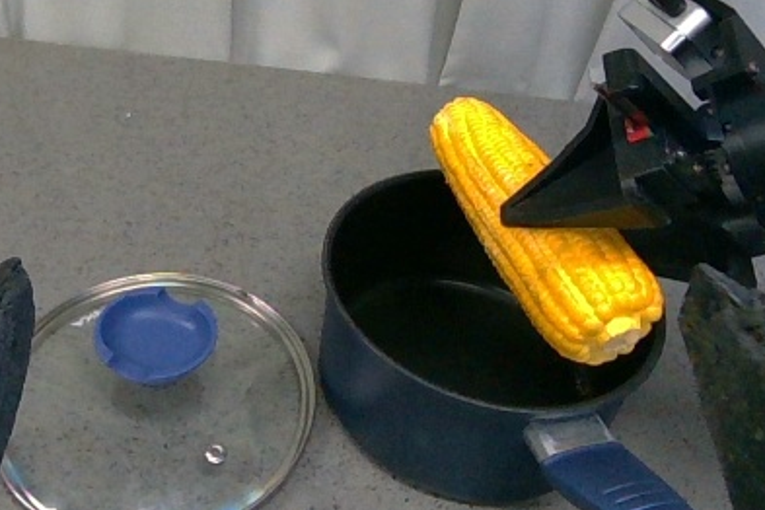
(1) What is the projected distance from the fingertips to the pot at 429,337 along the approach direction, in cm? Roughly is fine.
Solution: roughly 26cm
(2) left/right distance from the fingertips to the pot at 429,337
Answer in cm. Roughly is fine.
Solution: right 8cm
